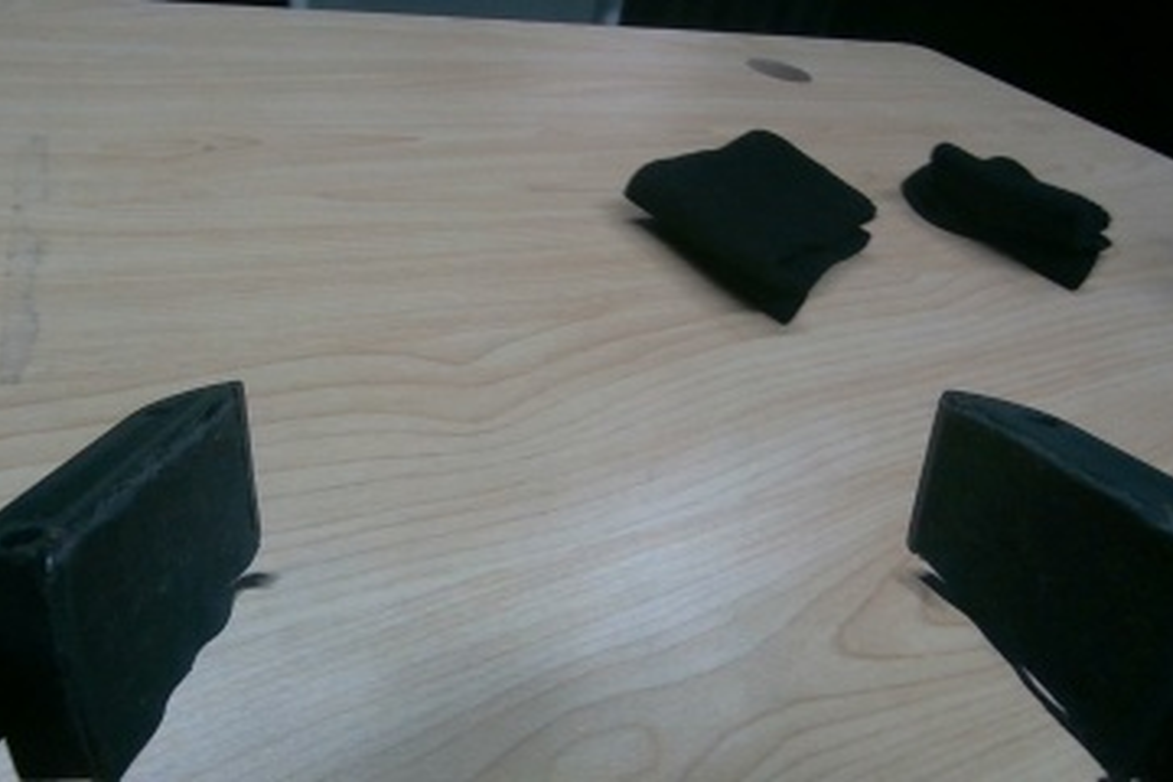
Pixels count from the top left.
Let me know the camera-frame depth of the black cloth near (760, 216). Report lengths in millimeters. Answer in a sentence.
Measured from the camera, the black cloth near (760, 216) is 280 mm away.

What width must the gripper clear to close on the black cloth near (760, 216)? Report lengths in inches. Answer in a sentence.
The black cloth near (760, 216) is approximately 3.0 in in width.

